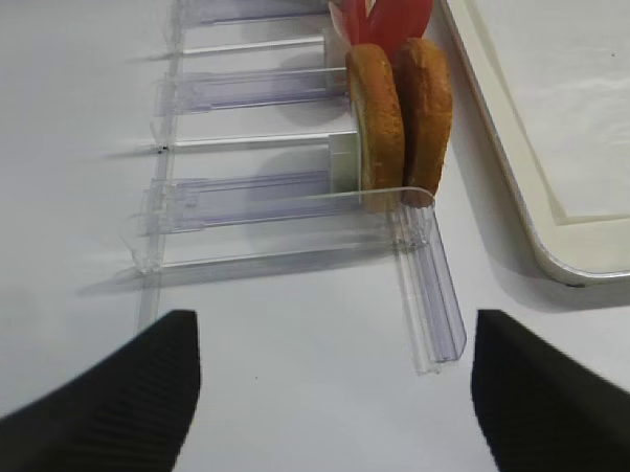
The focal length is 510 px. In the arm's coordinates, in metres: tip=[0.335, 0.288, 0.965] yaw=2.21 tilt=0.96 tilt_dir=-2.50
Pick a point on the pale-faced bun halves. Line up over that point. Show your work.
Pale-faced bun halves: pixel (429, 117)
Spot straight below the gripper: (337, 463)
Offset right in the picture ≈ 0.048 m
Offset up in the picture ≈ 0.147 m
Picture right, in the arm's axes = (cos(yaw), sin(yaw)) = (cos(2.21), sin(2.21)) = (-0.597, 0.803)
Picture up, in the arm's axes = (-sin(yaw), cos(yaw)) = (-0.803, -0.597)
Move = offset right * picture right + offset up * picture up = 0.048 * (-0.597, 0.803) + 0.147 * (-0.803, -0.597) = (-0.147, -0.049) m
New position = tip + move = (0.335, 0.288) + (-0.147, -0.049) = (0.188, 0.239) m
Length of the move = sqrt((-0.147)^2 + (-0.049)^2) = 0.155 m
Lined up before the move (within 0.02 m)? 0.155 >= 0.02, so no
